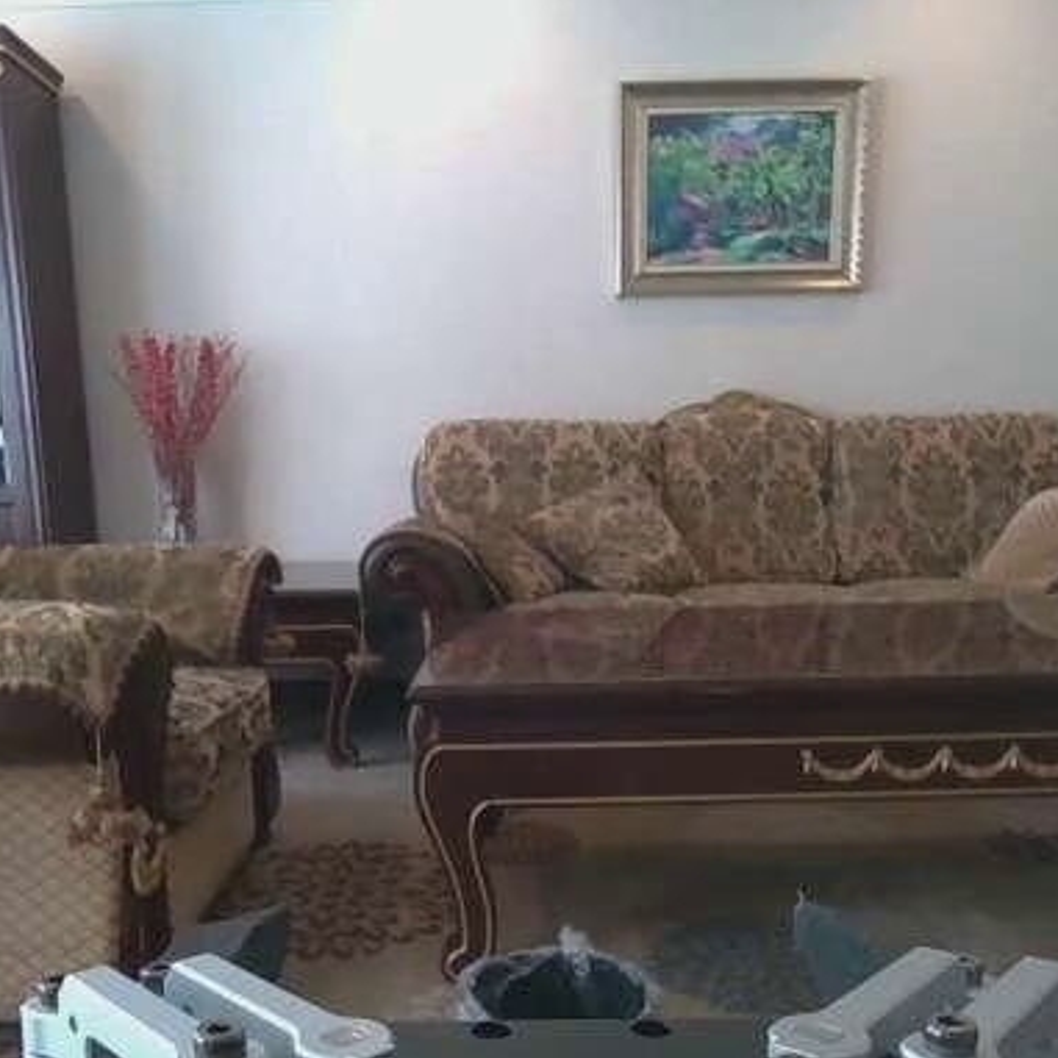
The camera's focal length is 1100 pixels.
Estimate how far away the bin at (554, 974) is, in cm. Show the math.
Physical size ≈ 21.2 cm
Opposite edges: (465, 973), (648, 977)
Apparent size = √((648 - 465)² + (977 - 973)²) = 183 px
Depth = focal length · physical size / apparent size = 1100 · 21.2 / 183 = 127.4 cm
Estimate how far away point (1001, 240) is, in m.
3.495
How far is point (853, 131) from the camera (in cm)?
342.7
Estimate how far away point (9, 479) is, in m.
3.294
